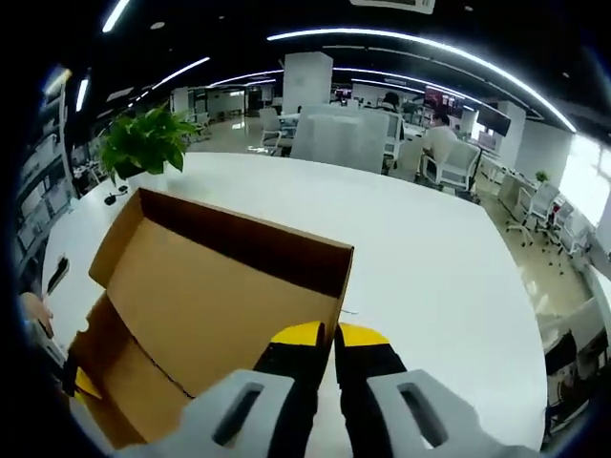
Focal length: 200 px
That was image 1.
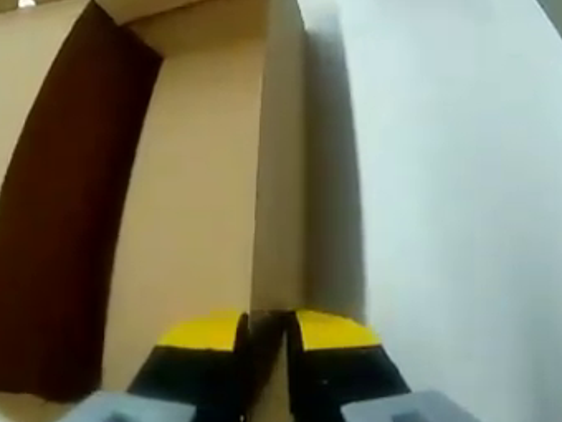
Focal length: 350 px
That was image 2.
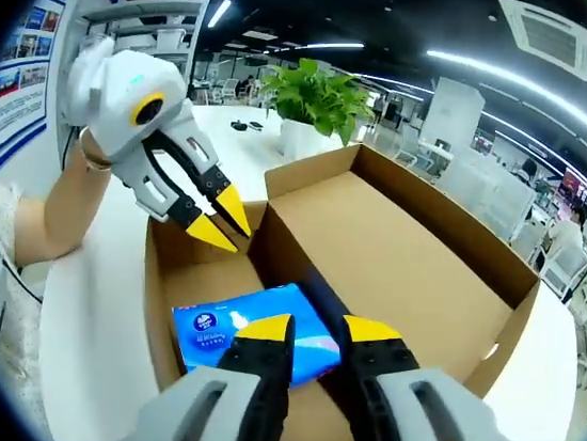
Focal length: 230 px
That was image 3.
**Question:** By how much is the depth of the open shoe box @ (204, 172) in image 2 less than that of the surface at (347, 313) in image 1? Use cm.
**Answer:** 5.6

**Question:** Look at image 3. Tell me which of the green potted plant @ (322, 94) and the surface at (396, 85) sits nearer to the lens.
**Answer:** green potted plant @ (322, 94)

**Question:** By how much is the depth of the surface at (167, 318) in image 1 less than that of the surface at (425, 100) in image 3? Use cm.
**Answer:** 383.4

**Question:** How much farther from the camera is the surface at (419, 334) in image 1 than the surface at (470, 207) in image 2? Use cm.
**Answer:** 6.9

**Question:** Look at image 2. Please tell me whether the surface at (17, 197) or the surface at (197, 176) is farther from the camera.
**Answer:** surface at (197, 176)

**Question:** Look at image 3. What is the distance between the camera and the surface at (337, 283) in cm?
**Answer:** 18.8

